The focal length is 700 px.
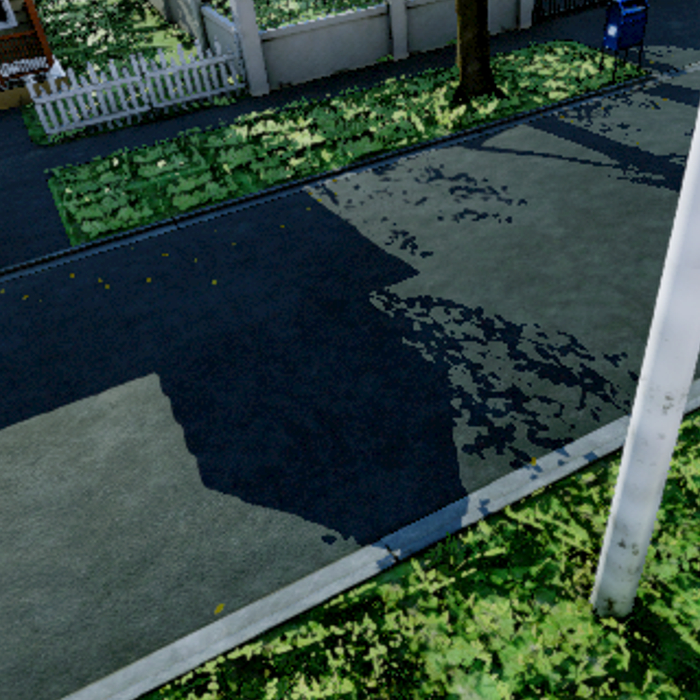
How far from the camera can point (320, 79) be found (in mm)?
15054

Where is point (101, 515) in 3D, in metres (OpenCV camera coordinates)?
(-2.28, 1.53, 6.61)

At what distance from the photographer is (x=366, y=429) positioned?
707 cm

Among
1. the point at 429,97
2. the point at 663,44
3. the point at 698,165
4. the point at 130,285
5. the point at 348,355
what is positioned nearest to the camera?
the point at 698,165

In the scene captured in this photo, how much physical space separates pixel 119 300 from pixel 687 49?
12.9 m

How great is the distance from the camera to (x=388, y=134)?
1231cm

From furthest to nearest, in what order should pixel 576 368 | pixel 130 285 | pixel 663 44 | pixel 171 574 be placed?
1. pixel 663 44
2. pixel 130 285
3. pixel 576 368
4. pixel 171 574

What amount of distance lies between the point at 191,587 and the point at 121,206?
7407 mm

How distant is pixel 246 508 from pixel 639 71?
12.4 metres

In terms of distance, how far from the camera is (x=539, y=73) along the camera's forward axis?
560 inches

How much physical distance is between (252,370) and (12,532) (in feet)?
9.28

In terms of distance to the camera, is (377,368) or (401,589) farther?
(377,368)

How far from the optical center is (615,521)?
451 cm

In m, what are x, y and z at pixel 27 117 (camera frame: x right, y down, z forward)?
(-6.54, -4.75, 14.73)

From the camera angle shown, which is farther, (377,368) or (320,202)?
(320,202)

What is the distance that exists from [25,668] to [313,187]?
8071 millimetres

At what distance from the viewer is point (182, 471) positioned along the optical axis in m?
6.92

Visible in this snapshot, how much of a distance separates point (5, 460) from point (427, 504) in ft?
14.2

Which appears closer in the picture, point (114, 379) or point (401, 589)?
point (401, 589)

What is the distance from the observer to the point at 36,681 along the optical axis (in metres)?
5.44

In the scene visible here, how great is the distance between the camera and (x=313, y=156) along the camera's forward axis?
12150 millimetres

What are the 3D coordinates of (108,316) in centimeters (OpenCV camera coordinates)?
(-307, -43, 915)

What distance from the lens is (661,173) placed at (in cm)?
1054
